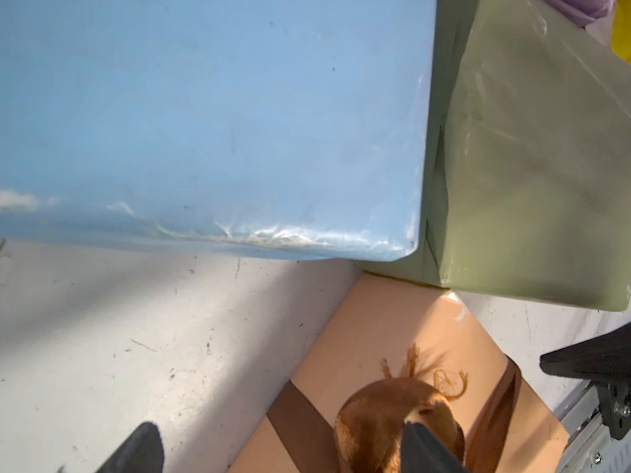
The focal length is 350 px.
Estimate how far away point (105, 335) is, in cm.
15.2
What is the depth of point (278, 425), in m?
0.171
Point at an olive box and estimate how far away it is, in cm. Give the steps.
Location: (541, 155)
Edges: (491, 295), (572, 23)
Size in the image = sqrt((572 - 491)^2 + (295 - 23)^2) = 284 px
Physical size: about 13.0 cm
Distance = focal length * physical size / size in the image = 350 * 13.0 / 284 = 16.0 cm
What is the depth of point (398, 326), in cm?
15.8
